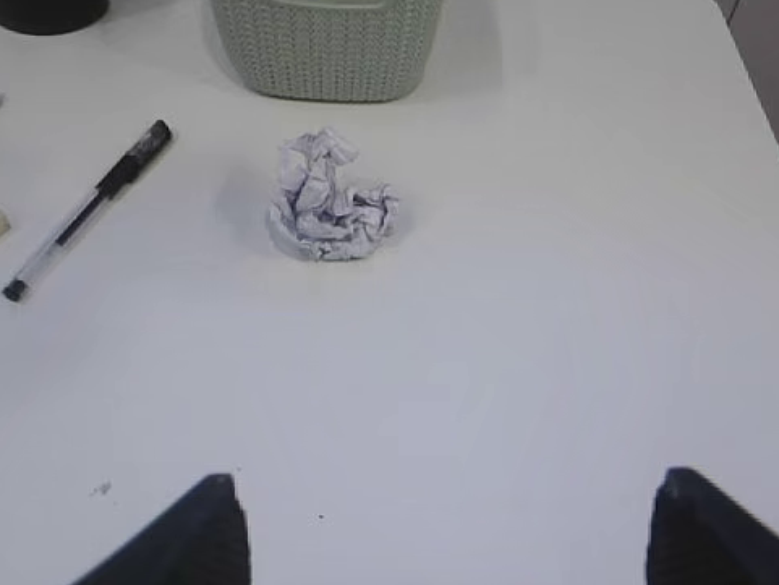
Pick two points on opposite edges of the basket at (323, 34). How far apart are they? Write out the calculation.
Actual size: about 13.3 cm
Edges: (221, 35), (434, 35)
Size in the image = 434 - 221 = 213 px
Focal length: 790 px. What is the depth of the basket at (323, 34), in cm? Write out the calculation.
Distance from the camera = focal length * actual size / size in the image = 790 * 13.3 / 213 = 49.3 cm
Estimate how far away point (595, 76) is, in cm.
58.6
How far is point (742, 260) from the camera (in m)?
0.479
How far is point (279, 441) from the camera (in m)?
0.369
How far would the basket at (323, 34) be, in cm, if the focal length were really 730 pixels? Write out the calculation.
Distance from the camera = focal length * actual size / size in the image = 730 * 13.3 / 213 = 45.6 cm
